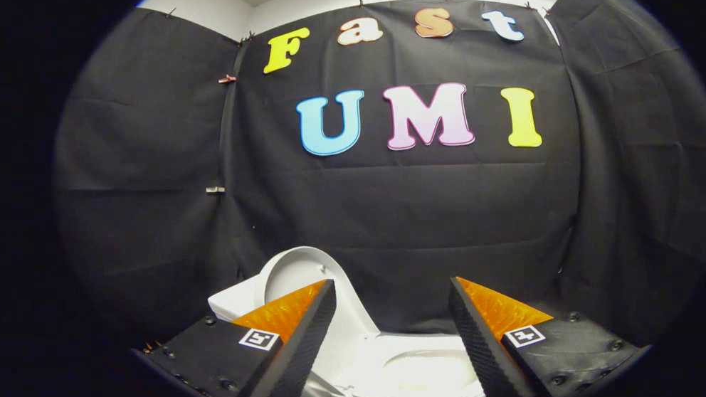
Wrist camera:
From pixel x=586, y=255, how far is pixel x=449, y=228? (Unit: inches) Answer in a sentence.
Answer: Taking depth into account, pixel x=586, y=255 and pixel x=449, y=228 are 24.9in apart.
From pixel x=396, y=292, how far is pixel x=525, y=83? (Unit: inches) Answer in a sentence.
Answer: Taking depth into account, pixel x=396, y=292 and pixel x=525, y=83 are 46.4in apart.
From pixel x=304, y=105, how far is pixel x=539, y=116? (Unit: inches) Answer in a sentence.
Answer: Taking depth into account, pixel x=304, y=105 and pixel x=539, y=116 are 41.1in apart.
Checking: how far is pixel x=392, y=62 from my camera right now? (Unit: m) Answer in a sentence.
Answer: Looking through the camera, pixel x=392, y=62 is about 0.880m away.
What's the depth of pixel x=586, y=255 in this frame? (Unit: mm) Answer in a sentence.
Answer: The estimated depth of pixel x=586, y=255 from the camera is 543mm.
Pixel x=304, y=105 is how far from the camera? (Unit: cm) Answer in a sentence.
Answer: Pixel x=304, y=105 lies at roughly 101.1cm from the camera.
